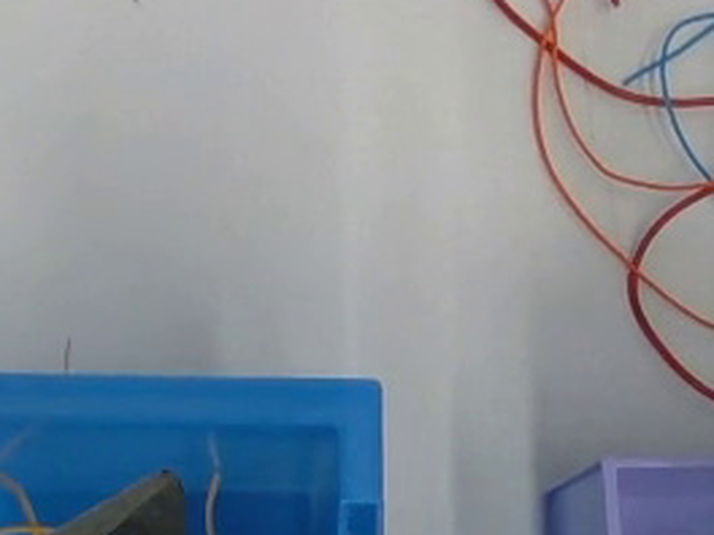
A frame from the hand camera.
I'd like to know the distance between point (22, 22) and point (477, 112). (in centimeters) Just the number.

16.9

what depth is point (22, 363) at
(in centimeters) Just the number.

36.7

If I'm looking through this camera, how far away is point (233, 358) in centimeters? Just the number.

37.3

